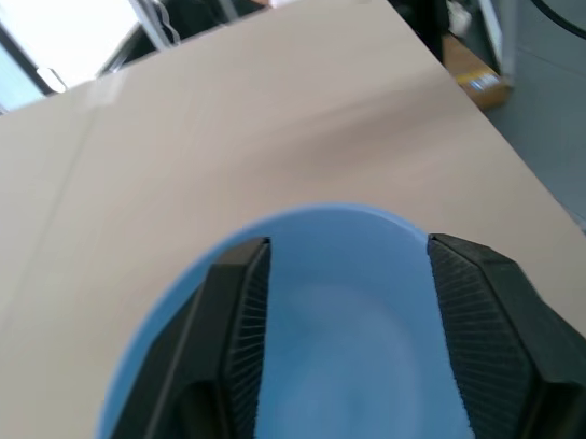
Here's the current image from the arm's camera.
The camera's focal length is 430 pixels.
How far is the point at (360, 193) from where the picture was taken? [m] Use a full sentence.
From the viewpoint of this photo, the point at (360, 193) is 0.288 m away.

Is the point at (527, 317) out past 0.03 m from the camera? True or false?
True

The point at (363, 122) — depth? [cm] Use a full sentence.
The estimated depth of the point at (363, 122) from the camera is 33.7 cm.

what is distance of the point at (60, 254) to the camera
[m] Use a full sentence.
The distance from the camera to the point at (60, 254) is 0.375 m.

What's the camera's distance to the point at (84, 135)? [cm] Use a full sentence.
The distance between the lens and the point at (84, 135) is 51.5 cm.

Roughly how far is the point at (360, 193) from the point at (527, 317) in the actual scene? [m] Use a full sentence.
The actual distance between the point at (360, 193) and the point at (527, 317) is close to 0.227 m.

